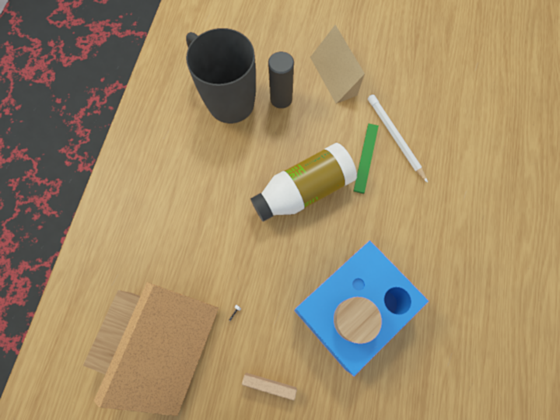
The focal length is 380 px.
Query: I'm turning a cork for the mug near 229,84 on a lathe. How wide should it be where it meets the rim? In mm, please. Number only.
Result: 71
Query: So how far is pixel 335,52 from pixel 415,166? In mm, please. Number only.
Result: 174
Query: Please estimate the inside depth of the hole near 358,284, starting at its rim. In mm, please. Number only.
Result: 3
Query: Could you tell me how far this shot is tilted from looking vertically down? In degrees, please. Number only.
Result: 17
